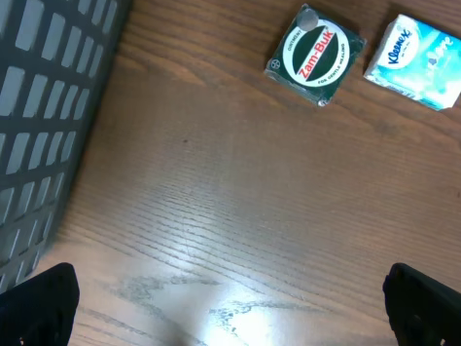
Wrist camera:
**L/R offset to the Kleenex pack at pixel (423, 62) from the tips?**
Looks like 16.1 cm to the right.

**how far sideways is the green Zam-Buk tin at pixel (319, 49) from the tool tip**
7.7 cm to the right, more or less.

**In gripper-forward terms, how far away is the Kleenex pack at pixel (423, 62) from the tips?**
Around 20.0 cm forward.

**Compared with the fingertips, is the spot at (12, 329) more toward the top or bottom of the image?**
The spot at (12, 329) is nearer the bottom of the image than the fingertips.

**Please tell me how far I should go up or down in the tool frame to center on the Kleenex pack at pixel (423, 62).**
Go 3.9 cm up.

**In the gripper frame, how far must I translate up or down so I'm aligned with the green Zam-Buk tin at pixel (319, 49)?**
About 4.8 cm up.

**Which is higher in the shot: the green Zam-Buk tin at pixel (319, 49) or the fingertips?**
The green Zam-Buk tin at pixel (319, 49) is higher in the shot.

